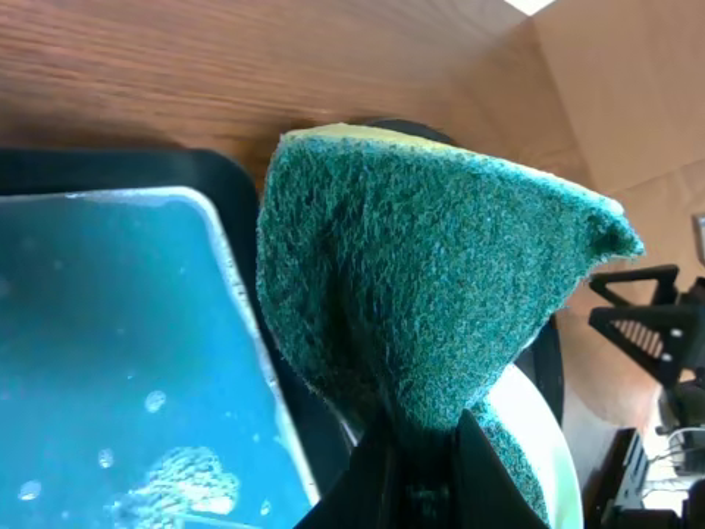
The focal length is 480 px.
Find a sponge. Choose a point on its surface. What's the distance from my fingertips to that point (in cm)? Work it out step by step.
Where the fingertips would meet: pixel (419, 434), depth ≈ 9.5 cm
Sponge: pixel (435, 243), depth ≈ 8.3 cm
Forward = object depth − fingertip depth = 8.3 − 9.5 = -1.2 cm
Right of the fingertips ≈ 0.3 cm
Down from the fingertips ≈ -3.8 cm
Distance = √(forward² + right² + down²) = √((-1.2)² + 0.3² + (-3.8)²) = 4.0 cm
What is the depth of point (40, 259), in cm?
20.1
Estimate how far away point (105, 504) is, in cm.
19.5
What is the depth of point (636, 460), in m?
0.637
